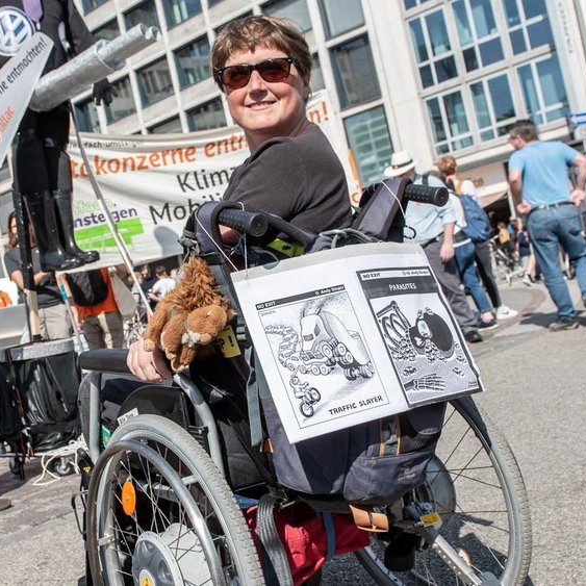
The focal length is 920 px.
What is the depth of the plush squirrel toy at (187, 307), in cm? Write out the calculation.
Edges: (210, 266), (147, 350)
Actual size ≈ 25.7 cm
Apparent size = √((210 - 147)² + (350 - 266)²) = 105 px
Depth = focal length × actual size / apparent size = 920 × 25.7 / 105 = 225.2 cm
